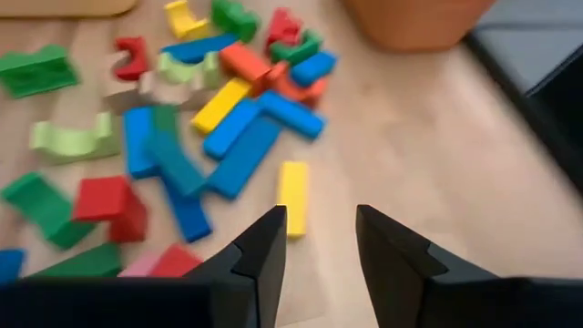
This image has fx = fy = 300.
Please tell me the depth of the point at x=211, y=259 as seen from the camera. Answer in centimeters.
7
Please tell me the depth of the point at x=79, y=69 as seen from the camera. Answer in centimeters.
33
Please tell me the depth of the point at x=164, y=172 as seen from the camera. Answer in centimeters.
25
Please tell me the depth of the point at x=498, y=271 as seen from the camera. Answer in centimeters.
27
Please tell me the depth of the point at x=147, y=295 as seen from the camera. Answer in centimeters.
4
Please tell me the depth of the point at x=338, y=308 as seen from the camera. Answer in centimeters.
24
does the camera sit more than 50cm from the point at x=493, y=199
no
